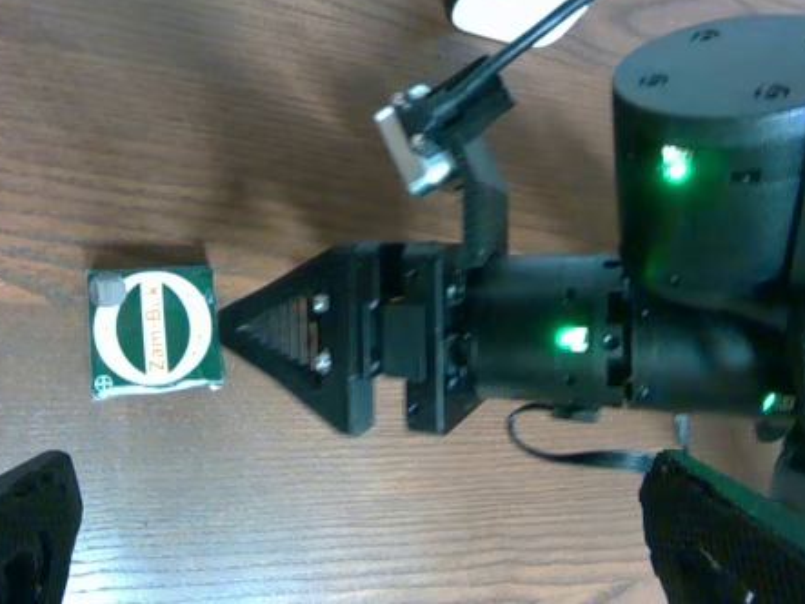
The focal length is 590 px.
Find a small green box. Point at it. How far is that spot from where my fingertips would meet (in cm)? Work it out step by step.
Where the fingertips would meet: at (349, 486), depth ≈ 9.5 cm
Small green box: at (155, 341), depth ≈ 29.3 cm
Ahead = object depth − fingertip depth = 29.3 − 9.5 = 19.8 cm
Right of the fingertips ≈ -9.9 cm
Down from the fingertips ≈ -0.2 cm
Distance = √(ahead² + right² + down²) = √(19.8² + (-9.9)² + (-0.2)²) = 22.1 cm
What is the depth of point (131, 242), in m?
0.32
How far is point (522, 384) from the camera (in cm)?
20.7
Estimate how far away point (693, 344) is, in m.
0.18
